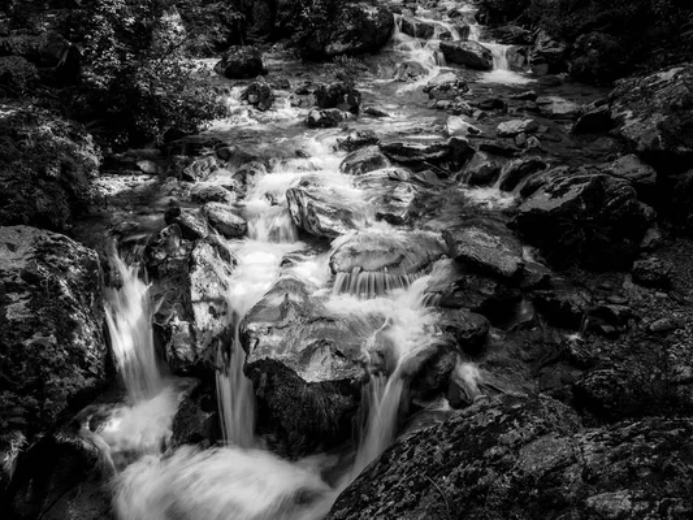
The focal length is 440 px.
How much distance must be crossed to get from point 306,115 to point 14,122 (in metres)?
7.43

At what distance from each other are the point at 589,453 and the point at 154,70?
1058cm

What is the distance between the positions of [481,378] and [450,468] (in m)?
2.61

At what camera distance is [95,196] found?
838 cm

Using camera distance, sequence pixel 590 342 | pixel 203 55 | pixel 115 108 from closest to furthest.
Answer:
pixel 590 342 → pixel 115 108 → pixel 203 55

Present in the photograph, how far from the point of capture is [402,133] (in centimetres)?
1163

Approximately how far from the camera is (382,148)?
1061 centimetres

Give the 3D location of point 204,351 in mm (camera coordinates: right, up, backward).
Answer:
(-2008, -1297, -6265)

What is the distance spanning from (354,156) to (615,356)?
6854 millimetres

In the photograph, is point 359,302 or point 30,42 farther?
point 30,42

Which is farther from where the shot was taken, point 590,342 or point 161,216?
point 161,216

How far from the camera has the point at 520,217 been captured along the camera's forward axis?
25.3 ft

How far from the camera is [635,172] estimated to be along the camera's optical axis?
7.80 metres

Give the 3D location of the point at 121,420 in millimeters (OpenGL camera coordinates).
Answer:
(-3033, -2164, -5950)

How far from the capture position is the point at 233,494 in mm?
5221

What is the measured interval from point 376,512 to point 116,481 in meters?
3.69

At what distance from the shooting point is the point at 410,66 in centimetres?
1656

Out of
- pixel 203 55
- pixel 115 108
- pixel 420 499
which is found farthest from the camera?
pixel 203 55

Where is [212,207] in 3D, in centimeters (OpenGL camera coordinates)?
(-263, 103, -867)

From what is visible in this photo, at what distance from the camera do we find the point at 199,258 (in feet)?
23.7

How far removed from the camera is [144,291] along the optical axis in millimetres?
7197

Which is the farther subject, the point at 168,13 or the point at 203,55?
the point at 203,55

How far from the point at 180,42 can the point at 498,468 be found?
10.9m
